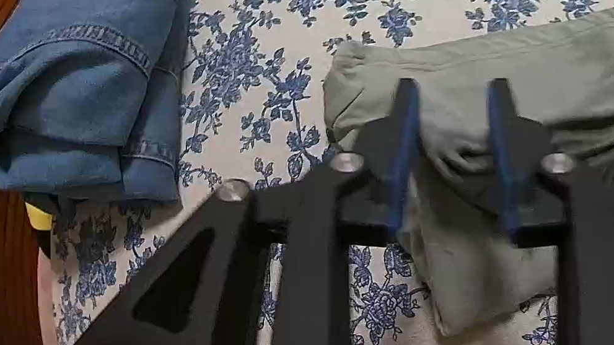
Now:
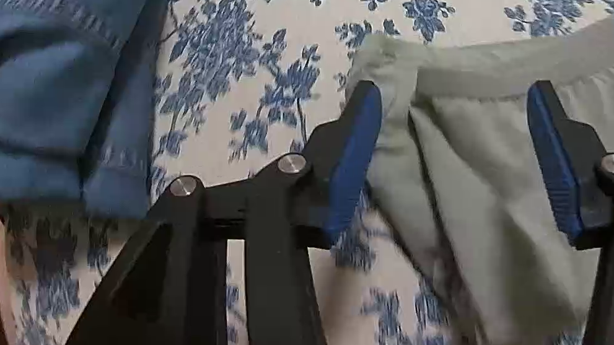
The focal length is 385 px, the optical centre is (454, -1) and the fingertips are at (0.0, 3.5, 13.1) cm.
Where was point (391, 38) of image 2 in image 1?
[365, 45]
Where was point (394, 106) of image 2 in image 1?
[364, 95]
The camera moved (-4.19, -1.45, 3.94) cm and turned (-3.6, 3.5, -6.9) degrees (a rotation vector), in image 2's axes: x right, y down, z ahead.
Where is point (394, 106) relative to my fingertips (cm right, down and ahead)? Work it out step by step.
In image 1: (364, 95)
Lens distortion: small
Corrected for the turn = (364, 95) rotated by (3.6, -3.5, 6.9) degrees = (331, 58)
Parallax in x = 331 - 394 = -63 px
Pixels from centre = 331 - 454 = -123 px
Depth = (focal length × move right - pixels from centre × move ahead) / parallax = (385 × (-4.19) - (-123) × 3.94) / (-63) = (-1613.15 - (-484.62)) / (-63) = -1128.53 / (-63) = 17.9 cm
Right of the camera ≈ -2.9 cm
Down from the camera ≈ 5.1 cm
Offset = (right, down, depth) - fingertips = (-2.9, 5.1, 17.9) - (0.0, 3.5, 13.1) = (-2.9, 1.6, 4.8) cm
Is that point where the fingertips would close? no
